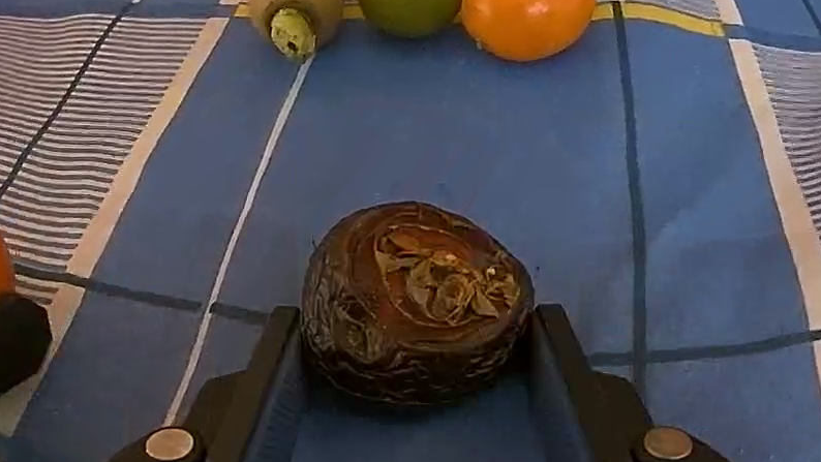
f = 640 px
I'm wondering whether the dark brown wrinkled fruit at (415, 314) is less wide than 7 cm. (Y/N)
Y
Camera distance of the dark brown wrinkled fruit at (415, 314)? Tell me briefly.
The distance between the lens and the dark brown wrinkled fruit at (415, 314) is 10.4 cm.
